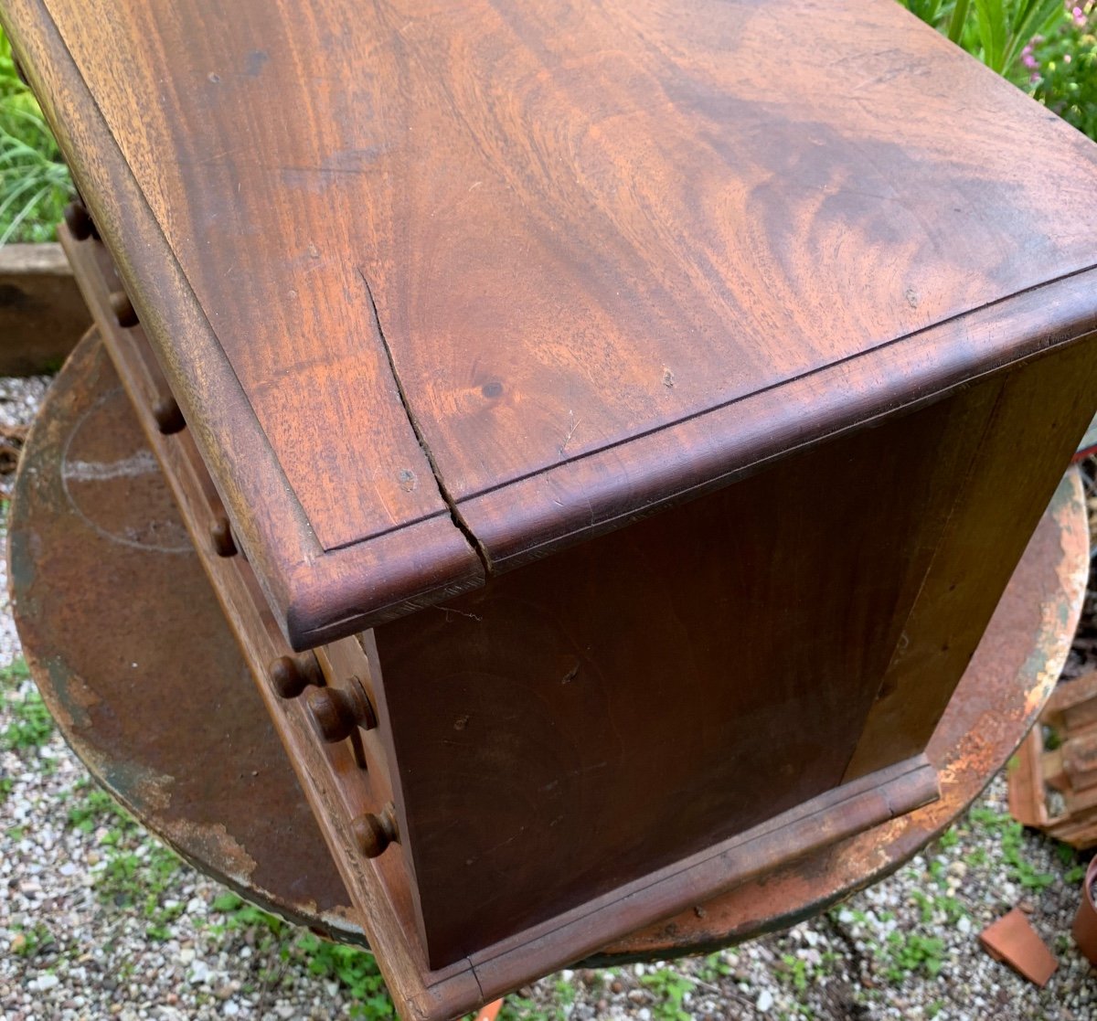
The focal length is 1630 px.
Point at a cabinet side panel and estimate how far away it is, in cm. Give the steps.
Position in the image: (660, 678)
Endpoints: (410, 857), (998, 388)
Apparent size = √((998 − 410)² + (857 − 388)²) = 752 px
Actual size ≈ 32.2 cm
Depth = focal length × actual size / apparent size = 1630 × 32.2 / 752 = 69.8 cm
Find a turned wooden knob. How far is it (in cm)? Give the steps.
Position in the image: (340, 711)
Endpoints: (308, 712), (372, 708)
Apparent size = √((372 − 308)² + (712 − 708)²) = 64 px
Actual size ≈ 2.8 cm
Depth = focal length × actual size / apparent size = 1630 × 2.8 / 64 = 71.3 cm
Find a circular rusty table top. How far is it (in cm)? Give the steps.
Position in the image: (224, 739)
Endpoints: (24, 631), (992, 769)
Apparent size = √((992 − 24)² + (769 − 631)²) = 978 px
Actual size ≈ 56.4 cm
Depth = focal length × actual size / apparent size = 1630 × 56.4 / 978 = 94.0 cm
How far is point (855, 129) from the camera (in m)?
0.683
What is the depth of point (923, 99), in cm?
70.1
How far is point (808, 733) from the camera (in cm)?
78.9
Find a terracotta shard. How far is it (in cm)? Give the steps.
Position in the image: (1019, 948)
Endpoints: (993, 922), (1049, 976)
Apparent size = √((1049 − 993)² + (976 − 922)²) = 78 px
Actual size ≈ 5.4 cm
Depth = focal length × actual size / apparent size = 1630 × 5.4 / 78 = 112.8 cm
